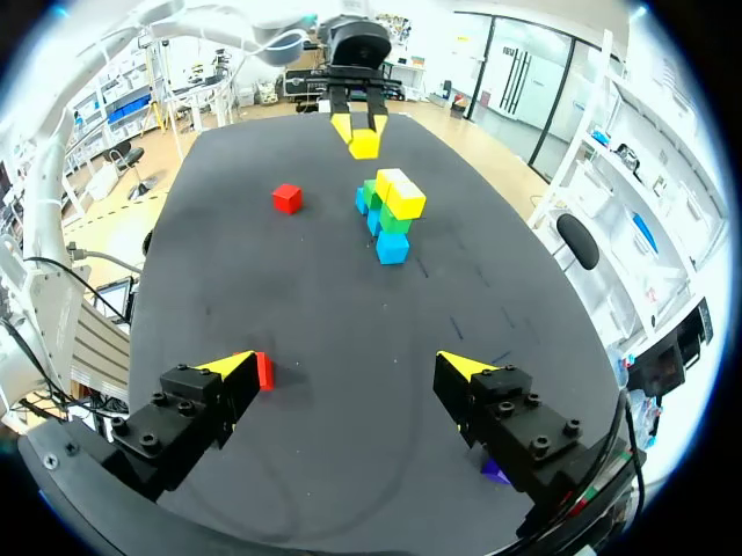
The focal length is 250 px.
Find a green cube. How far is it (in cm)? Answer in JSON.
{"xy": [390, 225], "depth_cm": 28.1}
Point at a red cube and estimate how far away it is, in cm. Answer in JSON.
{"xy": [286, 197], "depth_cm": 32.2}
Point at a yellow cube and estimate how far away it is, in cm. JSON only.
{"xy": [406, 199], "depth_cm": 24.5}
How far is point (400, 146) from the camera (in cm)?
52.7
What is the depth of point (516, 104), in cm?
275.0
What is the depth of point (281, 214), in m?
0.339
